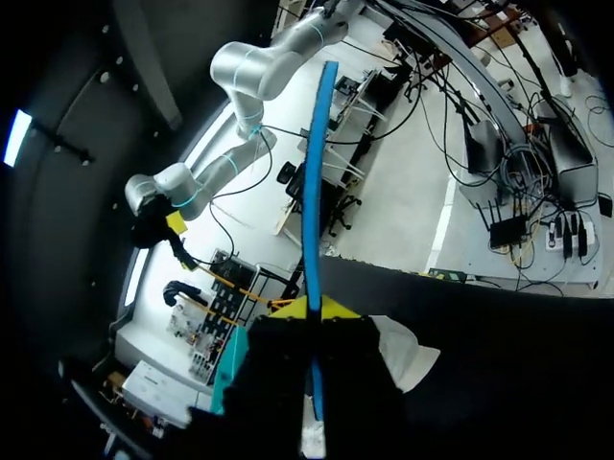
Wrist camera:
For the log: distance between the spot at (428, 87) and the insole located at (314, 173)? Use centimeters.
372.6

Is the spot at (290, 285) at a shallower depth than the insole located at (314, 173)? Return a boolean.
False

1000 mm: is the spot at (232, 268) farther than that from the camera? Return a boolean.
True

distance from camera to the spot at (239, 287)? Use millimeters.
2454

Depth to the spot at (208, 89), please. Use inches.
107.9

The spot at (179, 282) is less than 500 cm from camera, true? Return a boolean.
True

